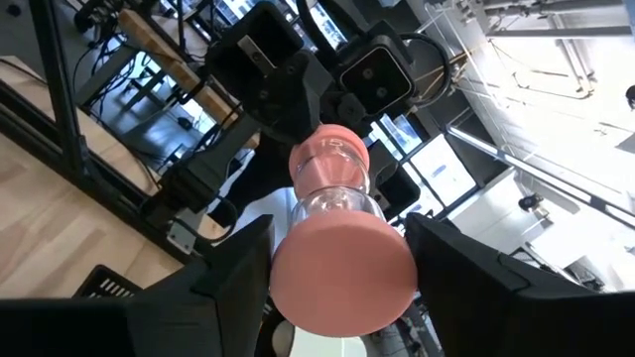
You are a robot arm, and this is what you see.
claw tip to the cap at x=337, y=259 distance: 20 mm
